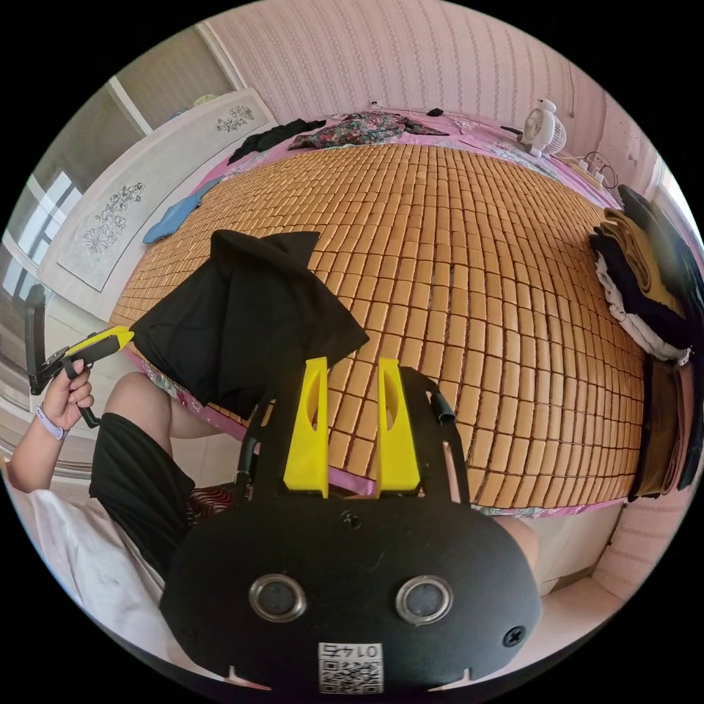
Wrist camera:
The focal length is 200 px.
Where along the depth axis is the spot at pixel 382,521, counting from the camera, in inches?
1.7 in
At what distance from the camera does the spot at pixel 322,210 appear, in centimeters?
35.5 cm
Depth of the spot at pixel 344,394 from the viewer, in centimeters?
22.7 cm
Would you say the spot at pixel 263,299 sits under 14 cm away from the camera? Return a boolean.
false
